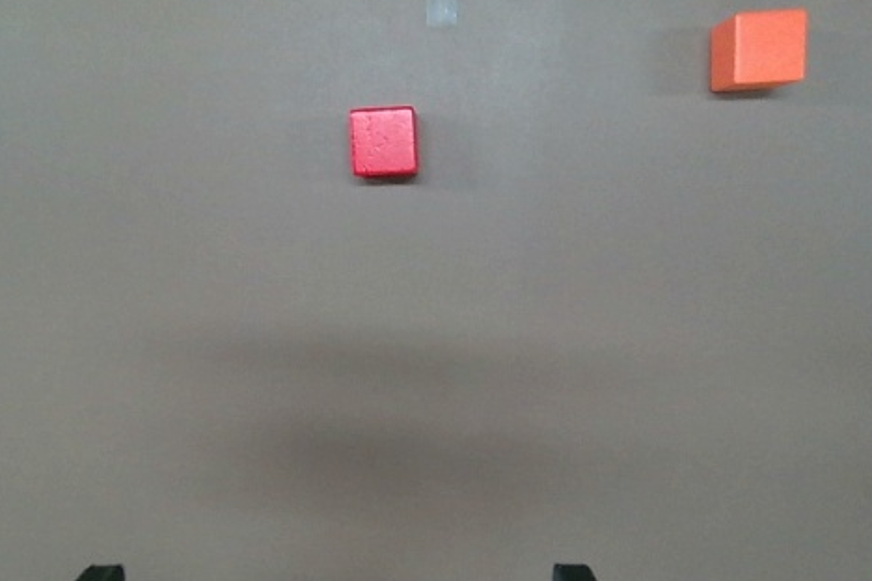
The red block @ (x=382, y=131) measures 5 centimeters across.
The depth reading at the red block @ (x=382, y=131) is 54 centimeters.
